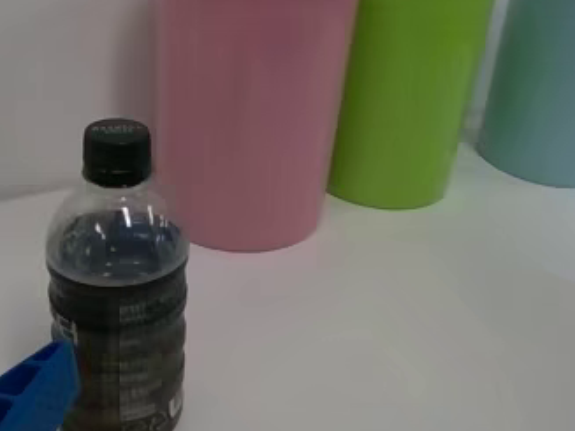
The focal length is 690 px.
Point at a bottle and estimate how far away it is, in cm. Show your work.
Pixel: (120, 299)
Edges: (48, 290), (187, 290)
Size in pixels = 187 − 48 = 139 px
Actual size ≈ 6.6 cm
Distance from the camera = focal length × actual size ÷ size in pixels = 690 × 6.6 ÷ 139 = 32.8 cm
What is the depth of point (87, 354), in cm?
33.6
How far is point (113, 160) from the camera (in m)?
0.314
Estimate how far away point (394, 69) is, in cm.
60.4
